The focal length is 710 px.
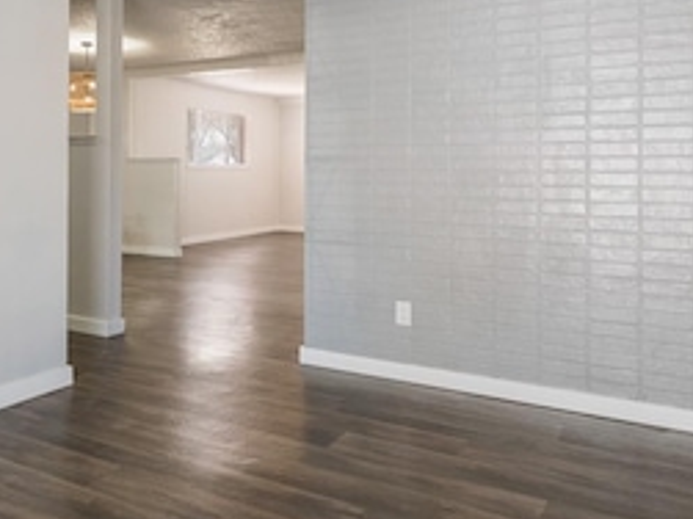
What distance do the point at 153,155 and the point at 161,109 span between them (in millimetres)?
693

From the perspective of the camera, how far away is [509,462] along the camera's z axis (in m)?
2.96

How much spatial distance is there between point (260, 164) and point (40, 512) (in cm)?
1002

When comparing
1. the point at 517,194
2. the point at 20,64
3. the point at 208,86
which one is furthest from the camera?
the point at 208,86

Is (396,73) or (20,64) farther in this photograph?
(396,73)

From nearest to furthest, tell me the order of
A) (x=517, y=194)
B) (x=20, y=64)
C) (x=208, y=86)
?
1. (x=20, y=64)
2. (x=517, y=194)
3. (x=208, y=86)

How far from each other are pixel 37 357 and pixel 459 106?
2.40 meters

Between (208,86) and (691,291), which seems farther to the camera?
(208,86)

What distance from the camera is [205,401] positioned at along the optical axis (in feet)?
11.1

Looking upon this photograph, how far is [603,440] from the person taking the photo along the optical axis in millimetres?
3246

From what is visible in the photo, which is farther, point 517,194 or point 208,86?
point 208,86

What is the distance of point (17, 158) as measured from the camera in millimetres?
3078

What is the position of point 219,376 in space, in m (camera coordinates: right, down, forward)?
(-0.70, 0.60, 3.80)

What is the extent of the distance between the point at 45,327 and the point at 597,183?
104 inches

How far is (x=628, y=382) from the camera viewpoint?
11.4ft

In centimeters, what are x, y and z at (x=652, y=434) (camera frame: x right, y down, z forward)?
(120, 68, 335)

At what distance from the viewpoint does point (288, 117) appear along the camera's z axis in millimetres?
12572

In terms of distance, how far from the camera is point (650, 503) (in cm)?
270

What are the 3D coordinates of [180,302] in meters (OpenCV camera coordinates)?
(-1.41, 0.33, 5.84)

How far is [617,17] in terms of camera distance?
328cm

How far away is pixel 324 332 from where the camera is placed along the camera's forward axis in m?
4.06

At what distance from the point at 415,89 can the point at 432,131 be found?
232 mm

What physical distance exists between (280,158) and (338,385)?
9157 mm
